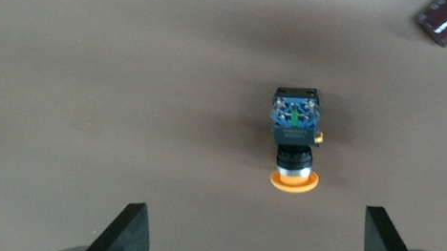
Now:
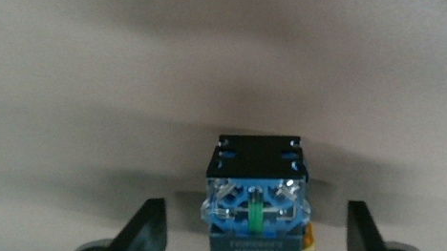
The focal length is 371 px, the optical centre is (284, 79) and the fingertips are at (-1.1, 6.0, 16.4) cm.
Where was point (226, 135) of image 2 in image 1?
[281, 87]
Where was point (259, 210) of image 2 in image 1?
[296, 114]
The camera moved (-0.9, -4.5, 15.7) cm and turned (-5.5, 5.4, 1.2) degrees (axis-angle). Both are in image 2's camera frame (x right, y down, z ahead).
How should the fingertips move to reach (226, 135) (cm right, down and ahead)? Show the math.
Same point in image 1: (281, 87)
Lens distortion: small
Without the rotation = (281, 87) rotated by (5.5, -5.4, -1.2) degrees = (246, 52)
Shift in y = 52 - 135 = -83 px
Pixels from centre = 52 - 79 = -27 px
Depth = (focal length × move down - pixels from centre × move ahead) / shift = (371 × (-4.5) - (-27) × 15.7) / (-83) = (-1669.5 - (-423.9)) / (-83) = -1245.6 / (-83) = 15.0 cm
Right of the camera = (x - centre x) × depth / focal length = (226 - 284) × 15.0 / 371 = -2.3 cm
Down from the camera = (y - centre y) × depth / focal length = (135 - 79) × 15.0 / 371 = 2.3 cm
From the fingertips = (right, down, depth) - fingertips = (-2.3, 2.3, 15.0) - (-1.1, 6.0, 16.4) = (-1.2, -3.7, -1.4) cm
Is that point where the fingertips would close? no
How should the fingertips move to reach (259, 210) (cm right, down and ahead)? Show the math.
Same point in image 1: (296, 114)
Lens distortion: small
Without the rotation = (296, 114) rotated by (5.5, -5.4, -1.2) degrees = (261, 78)
Shift in y = 78 - 210 = -132 px
Pixels from centre = 78 - 79 = -1 px
Depth = (focal length × move down - pixels from centre × move ahead) / shift = (371 × (-4.5) - (-1) × 15.7) / (-132) = (-1669.5 - (-15.7)) / (-132) = -1653.8 / (-132) = 12.5 cm
Right of the camera = (x - centre x) × depth / focal length = (259 - 284) × 12.5 / 371 = -0.8 cm
Down from the camera = (y - centre y) × depth / focal length = (210 - 79) × 12.5 / 371 = 4.4 cm
From the fingertips = (right, down, depth) - fingertips = (-0.8, 4.4, 12.5) - (-1.1, 6.0, 16.4) = (0.3, -1.6, -3.9) cm
Is that point where the fingertips would close? no
